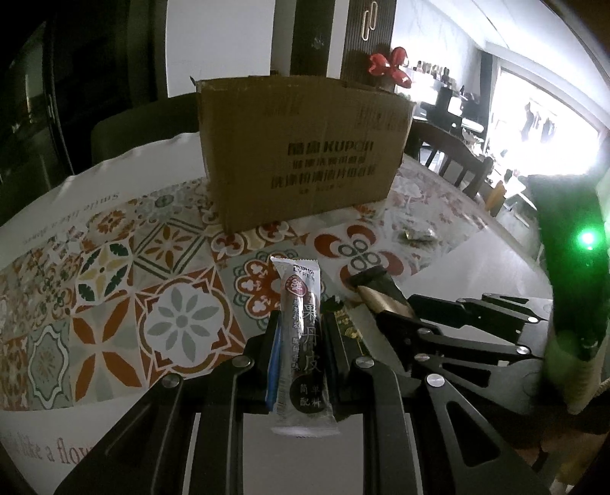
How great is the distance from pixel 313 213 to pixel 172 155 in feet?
1.15

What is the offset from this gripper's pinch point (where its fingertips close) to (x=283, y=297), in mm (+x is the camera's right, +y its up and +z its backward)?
(-10, 15, 8)

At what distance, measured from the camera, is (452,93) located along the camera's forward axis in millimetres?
2358

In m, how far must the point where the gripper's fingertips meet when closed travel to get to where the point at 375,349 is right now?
0.08

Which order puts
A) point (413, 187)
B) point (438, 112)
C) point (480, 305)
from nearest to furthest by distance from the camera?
point (480, 305), point (413, 187), point (438, 112)

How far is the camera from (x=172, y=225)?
0.25m

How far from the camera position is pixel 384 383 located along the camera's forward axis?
6.5 centimetres

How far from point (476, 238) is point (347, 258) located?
230mm

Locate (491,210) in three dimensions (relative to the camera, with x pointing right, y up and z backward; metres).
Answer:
(1.472, 0.378, -1.357)

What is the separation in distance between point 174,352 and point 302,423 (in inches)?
4.88

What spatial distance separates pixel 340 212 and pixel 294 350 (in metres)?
0.22

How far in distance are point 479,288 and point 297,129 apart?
26.6 cm

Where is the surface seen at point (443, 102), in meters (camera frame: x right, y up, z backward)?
(2.168, 2.404, -2.499)

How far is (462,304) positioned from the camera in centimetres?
14.2

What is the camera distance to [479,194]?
139.3 cm

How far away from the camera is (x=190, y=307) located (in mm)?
182

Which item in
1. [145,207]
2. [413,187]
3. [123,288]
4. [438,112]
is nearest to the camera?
[123,288]

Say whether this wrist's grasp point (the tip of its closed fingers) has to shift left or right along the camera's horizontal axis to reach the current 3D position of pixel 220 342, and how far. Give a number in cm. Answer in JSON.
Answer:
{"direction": "left", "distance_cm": 6.2}

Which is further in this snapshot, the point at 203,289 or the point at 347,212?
the point at 347,212

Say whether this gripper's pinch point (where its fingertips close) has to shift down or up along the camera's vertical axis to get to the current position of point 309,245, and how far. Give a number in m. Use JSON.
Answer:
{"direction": "up", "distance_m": 0.049}

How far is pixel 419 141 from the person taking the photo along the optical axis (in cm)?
59.7

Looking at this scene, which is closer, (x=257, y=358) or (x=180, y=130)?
(x=257, y=358)

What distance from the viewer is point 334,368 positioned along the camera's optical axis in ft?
0.26

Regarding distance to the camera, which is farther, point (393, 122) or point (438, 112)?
point (438, 112)

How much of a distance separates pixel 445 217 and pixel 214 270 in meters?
0.33

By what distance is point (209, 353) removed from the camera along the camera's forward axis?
157mm

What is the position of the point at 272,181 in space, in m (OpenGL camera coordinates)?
(-0.029, 0.074, -0.217)
